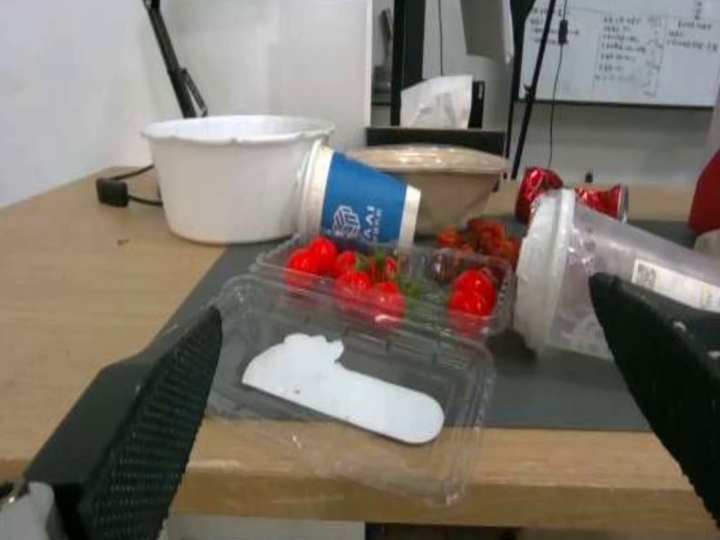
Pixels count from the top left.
| proximity winner point (672,324) vs point (351,100) | point (672,324) |
| point (292,465) distance to camera (meters) | 0.219 |
| range to point (487,240) (meters) | 0.422 |
| point (661,61) observed depth (meters) | 2.441 |
| dist point (292,465) to point (227,469) (meters) | 0.032 |
| depth reading for point (227,469) (meters) | 0.217 |
| point (455,145) → point (487,240) length (meters) | 0.313 |
